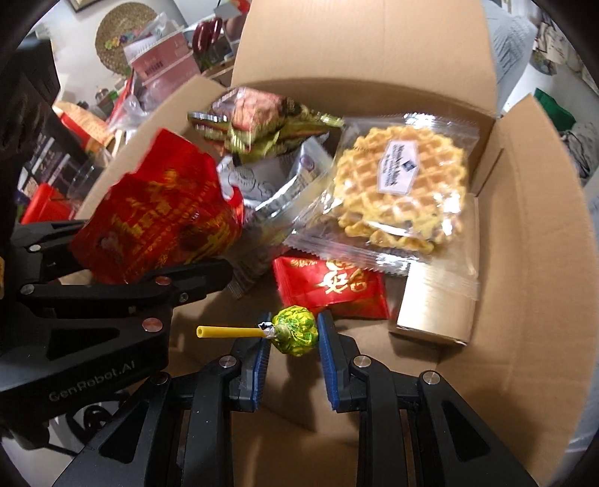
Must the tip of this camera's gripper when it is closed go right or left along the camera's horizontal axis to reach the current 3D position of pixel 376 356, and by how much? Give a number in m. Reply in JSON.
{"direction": "right", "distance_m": 0.053}

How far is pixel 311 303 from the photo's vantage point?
134 mm

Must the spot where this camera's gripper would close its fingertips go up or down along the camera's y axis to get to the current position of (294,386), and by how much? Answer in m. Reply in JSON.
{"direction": "down", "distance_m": 0.053}

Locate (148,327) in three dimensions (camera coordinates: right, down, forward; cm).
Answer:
(-4.6, 2.2, 5.9)

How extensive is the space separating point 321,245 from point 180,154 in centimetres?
9.0

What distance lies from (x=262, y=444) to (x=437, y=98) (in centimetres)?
24.1

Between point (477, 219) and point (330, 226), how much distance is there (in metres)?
0.10

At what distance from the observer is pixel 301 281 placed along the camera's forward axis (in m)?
0.14

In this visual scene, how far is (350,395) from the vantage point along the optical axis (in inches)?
2.55

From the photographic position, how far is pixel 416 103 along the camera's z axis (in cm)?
12.0

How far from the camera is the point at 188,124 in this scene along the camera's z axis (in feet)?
0.51

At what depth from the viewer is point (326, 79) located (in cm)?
13.7

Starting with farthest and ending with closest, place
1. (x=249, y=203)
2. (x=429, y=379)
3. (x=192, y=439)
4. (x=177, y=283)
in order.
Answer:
(x=249, y=203) → (x=177, y=283) → (x=429, y=379) → (x=192, y=439)

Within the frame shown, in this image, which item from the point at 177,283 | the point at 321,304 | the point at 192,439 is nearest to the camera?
the point at 192,439

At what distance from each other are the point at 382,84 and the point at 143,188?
0.530 feet

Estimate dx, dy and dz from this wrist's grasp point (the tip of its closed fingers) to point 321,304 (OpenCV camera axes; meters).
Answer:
(0.014, -0.008, 0.002)

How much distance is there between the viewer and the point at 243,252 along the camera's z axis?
150 millimetres

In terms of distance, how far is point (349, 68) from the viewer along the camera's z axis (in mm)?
125

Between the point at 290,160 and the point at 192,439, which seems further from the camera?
the point at 290,160

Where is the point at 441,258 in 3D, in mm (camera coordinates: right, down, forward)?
(80, 1, 108)

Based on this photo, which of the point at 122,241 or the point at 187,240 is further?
the point at 187,240

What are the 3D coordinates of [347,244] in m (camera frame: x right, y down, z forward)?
(0.029, -0.006, 0.125)

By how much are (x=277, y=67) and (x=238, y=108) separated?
0.247 ft

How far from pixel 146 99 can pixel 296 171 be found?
9.83 inches

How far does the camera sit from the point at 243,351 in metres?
0.09

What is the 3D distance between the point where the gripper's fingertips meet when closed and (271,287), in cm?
4.9

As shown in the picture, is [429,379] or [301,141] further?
[301,141]
